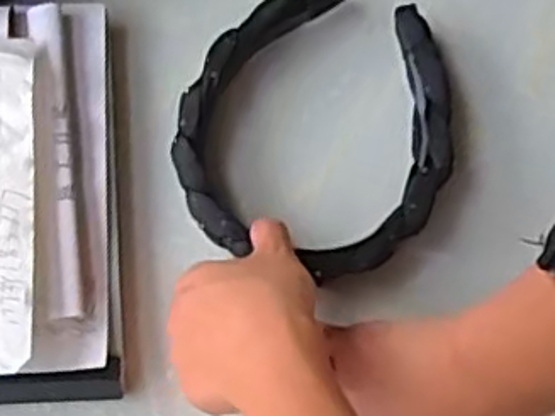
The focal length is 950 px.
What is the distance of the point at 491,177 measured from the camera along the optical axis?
1.775ft

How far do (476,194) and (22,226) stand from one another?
244 millimetres

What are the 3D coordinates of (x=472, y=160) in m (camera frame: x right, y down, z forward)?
(0.105, -0.025, 0.544)

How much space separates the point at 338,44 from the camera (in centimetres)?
56.4

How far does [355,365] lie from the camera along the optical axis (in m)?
0.441

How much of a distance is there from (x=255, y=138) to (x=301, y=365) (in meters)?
0.204

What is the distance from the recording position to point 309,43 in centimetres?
56.3

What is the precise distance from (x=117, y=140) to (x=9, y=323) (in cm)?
13.9

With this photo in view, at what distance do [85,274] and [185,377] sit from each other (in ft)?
0.287

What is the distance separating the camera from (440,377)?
0.416 metres

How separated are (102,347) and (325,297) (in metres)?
0.119

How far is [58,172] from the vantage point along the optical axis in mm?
491

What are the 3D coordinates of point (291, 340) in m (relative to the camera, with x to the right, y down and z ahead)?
(0.005, 0.052, 0.375)

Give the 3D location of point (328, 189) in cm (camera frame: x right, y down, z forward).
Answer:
(2.7, -1.0, 53.1)

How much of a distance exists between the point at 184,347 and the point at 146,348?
74 millimetres

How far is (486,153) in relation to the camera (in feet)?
1.790

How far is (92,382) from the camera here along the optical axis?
1.569 ft

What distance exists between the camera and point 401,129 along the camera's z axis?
0.548 meters
